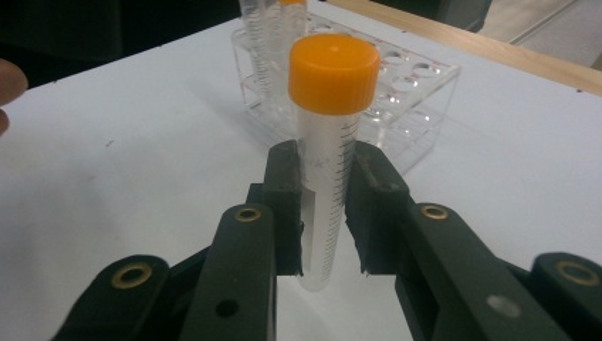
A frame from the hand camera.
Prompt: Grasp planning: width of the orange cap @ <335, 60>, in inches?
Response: approximately 0.7in

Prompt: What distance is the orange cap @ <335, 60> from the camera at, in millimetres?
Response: approximately 59mm

